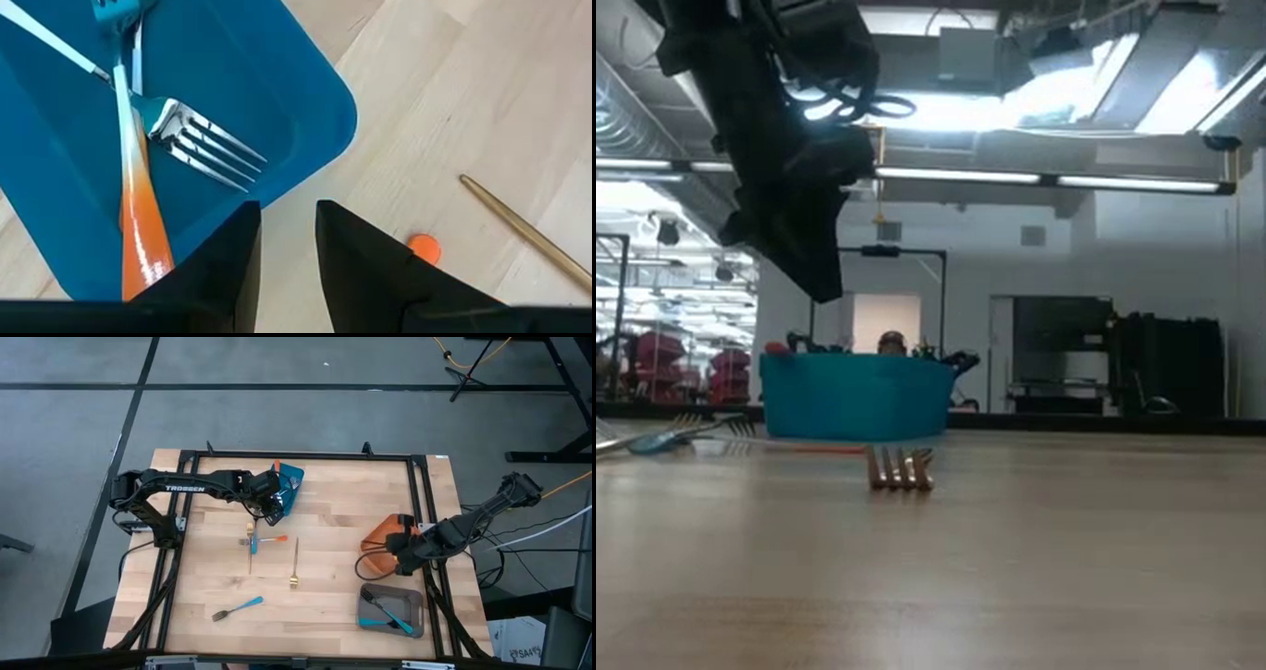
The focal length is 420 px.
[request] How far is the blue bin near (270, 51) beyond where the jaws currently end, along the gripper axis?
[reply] To be level with the blue bin near (270, 51), the gripper must still advance 4.4 inches.
